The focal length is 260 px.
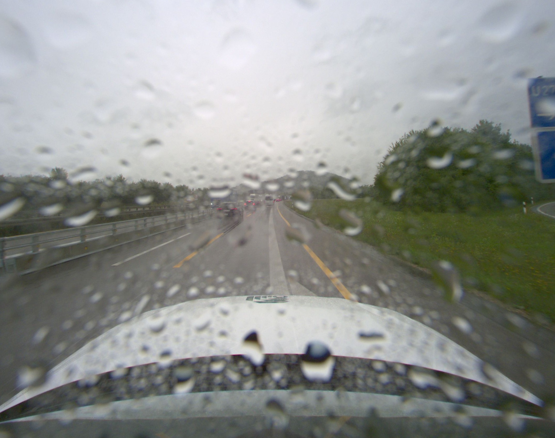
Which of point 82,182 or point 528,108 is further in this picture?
point 82,182

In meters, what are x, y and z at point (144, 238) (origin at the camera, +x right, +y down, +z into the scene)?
(-5.49, 0.80, 10.29)

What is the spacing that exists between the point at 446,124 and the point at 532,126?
4.12 feet

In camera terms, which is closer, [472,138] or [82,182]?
[472,138]

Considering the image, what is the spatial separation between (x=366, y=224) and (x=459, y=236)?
650 centimetres

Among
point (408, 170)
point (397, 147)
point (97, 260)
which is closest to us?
point (97, 260)

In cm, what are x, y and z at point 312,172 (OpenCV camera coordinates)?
(633, -844, 4694)

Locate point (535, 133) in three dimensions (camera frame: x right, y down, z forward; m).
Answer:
(4.53, -1.50, 4.64)

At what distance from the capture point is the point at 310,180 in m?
47.5

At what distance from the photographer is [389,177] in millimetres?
39982

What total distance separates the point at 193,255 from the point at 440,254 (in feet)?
21.2

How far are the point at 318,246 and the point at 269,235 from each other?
10.0 feet

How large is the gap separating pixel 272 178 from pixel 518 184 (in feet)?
142

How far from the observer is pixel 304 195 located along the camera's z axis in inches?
1888

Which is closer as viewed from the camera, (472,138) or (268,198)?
(472,138)

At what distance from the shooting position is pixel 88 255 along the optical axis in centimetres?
717

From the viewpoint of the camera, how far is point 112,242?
965 cm

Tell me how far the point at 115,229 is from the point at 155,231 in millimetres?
3056

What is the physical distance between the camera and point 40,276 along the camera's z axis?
18.5 ft

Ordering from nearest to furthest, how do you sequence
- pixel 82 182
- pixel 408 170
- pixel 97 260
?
pixel 97 260 → pixel 408 170 → pixel 82 182

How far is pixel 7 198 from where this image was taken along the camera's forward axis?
34071 millimetres

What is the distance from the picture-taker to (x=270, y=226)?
14.7m

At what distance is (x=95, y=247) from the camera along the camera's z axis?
7.41 metres
